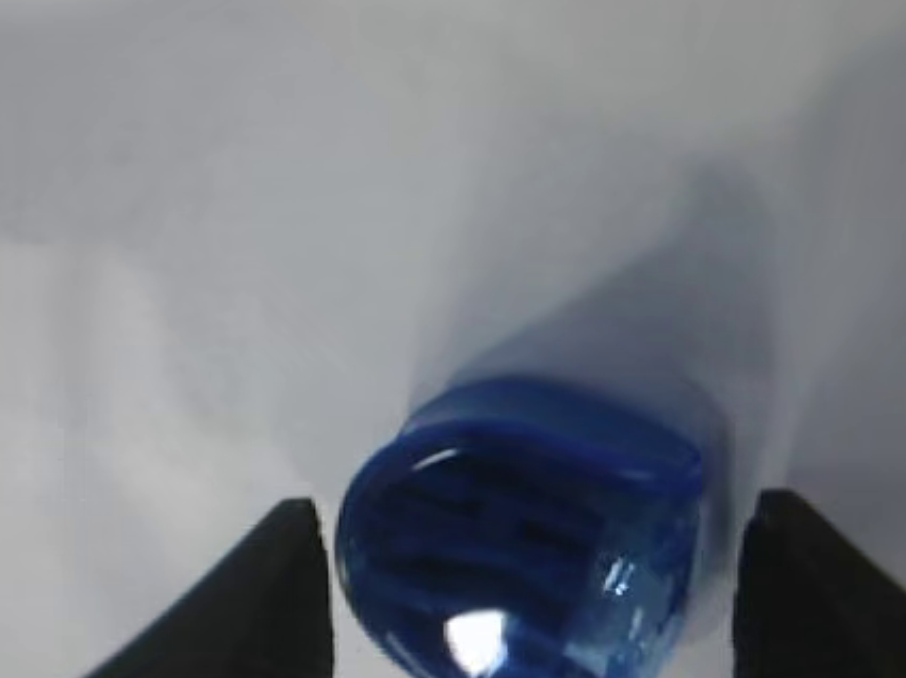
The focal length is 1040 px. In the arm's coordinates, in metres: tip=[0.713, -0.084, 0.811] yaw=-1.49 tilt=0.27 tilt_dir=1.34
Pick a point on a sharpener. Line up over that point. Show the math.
Sharpener: at (525, 557)
Where the gripper would land: (524, 524)
Gap right in the image ~ 0.001 m
Gap up in the image ~ -0.001 m
Image right, in the arm's axes = (cos(yaw), sin(yaw)) = (cos(-1.49), sin(-1.49)) = (0.081, -0.997)
Image up, in the arm's axes = (-sin(yaw), cos(yaw)) = (0.997, 0.081)
Move = gap right * image right + gap up * image up = 0.001 * (0.081, -0.997) + (-0.001) * (0.997, 0.081) = (-0.001, -0.001) m
New position = tip + move = (0.713, -0.084) + (-0.001, -0.001) = (0.712, -0.085) m
Distance to move = sqrt((-0.001)**2 + (-0.001)**2) = 0.001 m
Lined up before the move (within 0.02 m)? 0.001 < 0.02, so yes
